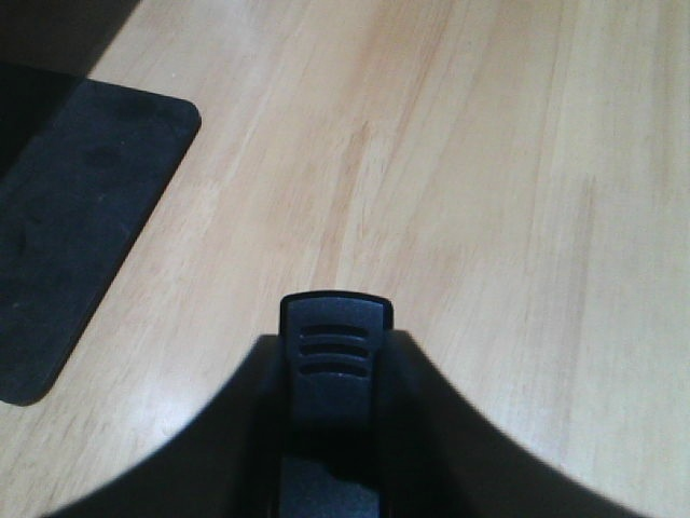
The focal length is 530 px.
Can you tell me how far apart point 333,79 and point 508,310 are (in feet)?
0.58

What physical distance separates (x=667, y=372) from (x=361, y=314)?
165mm

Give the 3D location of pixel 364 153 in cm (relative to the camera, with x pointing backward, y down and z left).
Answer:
(-29.2, -4.9, -2.0)

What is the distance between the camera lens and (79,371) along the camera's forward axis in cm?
22.7

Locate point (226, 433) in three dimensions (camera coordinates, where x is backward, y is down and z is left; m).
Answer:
(-0.077, 0.028, 0.015)

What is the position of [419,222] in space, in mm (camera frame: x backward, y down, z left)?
(-265, -10, -46)

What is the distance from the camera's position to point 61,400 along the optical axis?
0.684 ft

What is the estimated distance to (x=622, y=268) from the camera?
239 mm

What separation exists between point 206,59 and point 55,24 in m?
0.09

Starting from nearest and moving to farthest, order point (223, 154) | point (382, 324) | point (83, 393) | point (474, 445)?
point (474, 445) < point (382, 324) < point (83, 393) < point (223, 154)

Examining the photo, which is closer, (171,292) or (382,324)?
(382,324)

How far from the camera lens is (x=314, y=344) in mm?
115

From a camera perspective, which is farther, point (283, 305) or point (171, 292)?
point (171, 292)

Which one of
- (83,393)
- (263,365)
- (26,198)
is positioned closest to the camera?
(263,365)

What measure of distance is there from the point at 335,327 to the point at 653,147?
23.7 cm

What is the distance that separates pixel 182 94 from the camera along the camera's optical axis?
12.94 inches

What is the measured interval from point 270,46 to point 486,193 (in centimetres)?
17.6

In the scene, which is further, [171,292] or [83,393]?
[171,292]

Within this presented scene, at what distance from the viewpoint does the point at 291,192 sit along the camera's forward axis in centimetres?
28.6

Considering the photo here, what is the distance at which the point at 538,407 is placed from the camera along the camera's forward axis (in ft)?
0.71

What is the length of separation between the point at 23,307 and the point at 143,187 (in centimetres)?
8.0

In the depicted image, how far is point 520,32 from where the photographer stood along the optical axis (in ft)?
1.07

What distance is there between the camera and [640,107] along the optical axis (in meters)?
0.29
